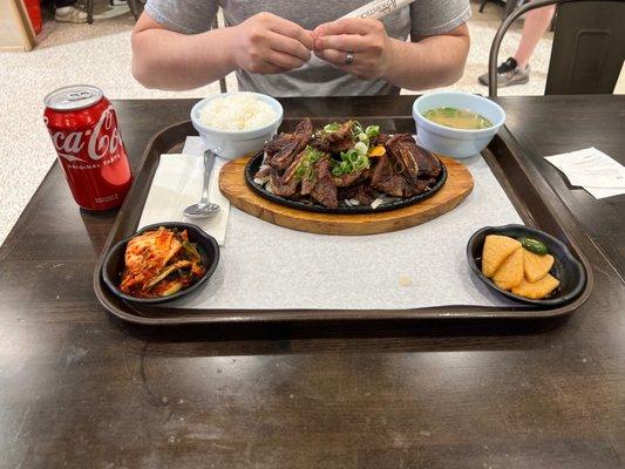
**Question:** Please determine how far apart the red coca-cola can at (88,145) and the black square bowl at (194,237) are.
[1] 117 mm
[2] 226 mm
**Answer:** 1

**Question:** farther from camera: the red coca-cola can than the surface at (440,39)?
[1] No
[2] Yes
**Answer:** 1

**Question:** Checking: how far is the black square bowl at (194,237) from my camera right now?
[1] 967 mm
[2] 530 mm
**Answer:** 2

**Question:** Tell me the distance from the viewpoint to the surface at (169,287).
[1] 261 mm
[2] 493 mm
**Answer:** 2

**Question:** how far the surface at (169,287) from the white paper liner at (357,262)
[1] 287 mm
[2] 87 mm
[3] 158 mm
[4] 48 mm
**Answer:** 3

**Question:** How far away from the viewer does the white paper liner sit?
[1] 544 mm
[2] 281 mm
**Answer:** 1

